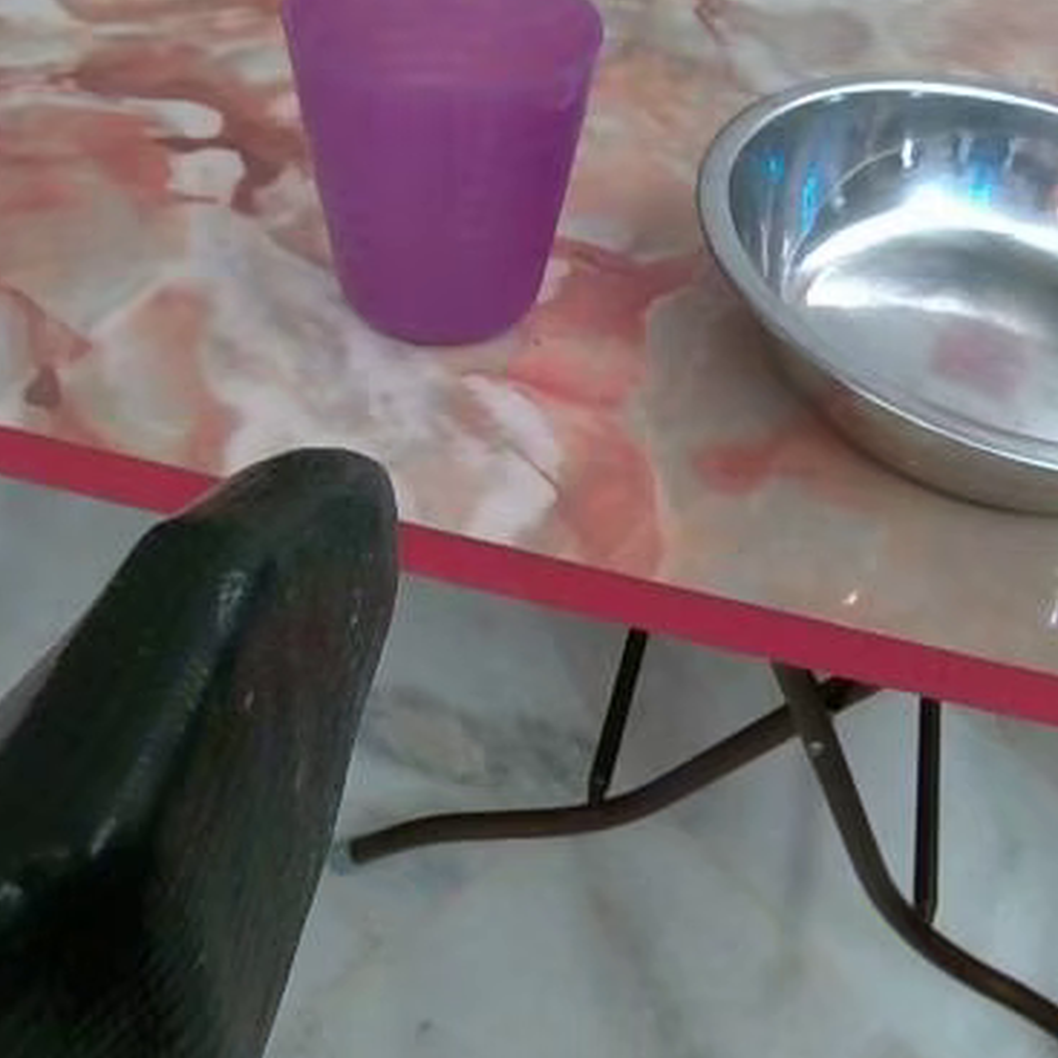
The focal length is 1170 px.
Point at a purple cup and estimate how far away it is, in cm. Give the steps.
Location: (456, 229)
Opposite edges: (312, 145), (575, 145)
Size in the image = 575 - 312 = 263 px
Physical size ≈ 6.0 cm
Distance = focal length × physical size / size in the image = 1170 × 6.0 / 263 = 26.7 cm
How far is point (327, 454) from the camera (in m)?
0.097
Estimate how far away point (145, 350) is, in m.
0.289
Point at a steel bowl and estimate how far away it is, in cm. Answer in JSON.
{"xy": [1013, 286], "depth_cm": 34.6}
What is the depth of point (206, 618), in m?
0.066
